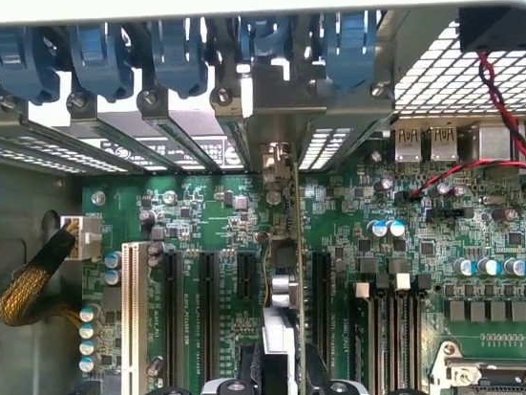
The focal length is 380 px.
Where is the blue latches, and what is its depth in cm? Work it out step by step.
Pixel: (178, 52)
Edge pixels: (153, 61), (202, 55)
Apparent size = sqrt((202 - 153)^2 + (61 - 55)^2) = 49 px
Actual size: about 1.1 cm
Distance = focal length * actual size / apparent size = 380 * 1.1 / 49 = 8.5 cm
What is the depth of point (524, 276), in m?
0.20
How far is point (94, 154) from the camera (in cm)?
15.8
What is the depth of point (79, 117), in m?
0.10
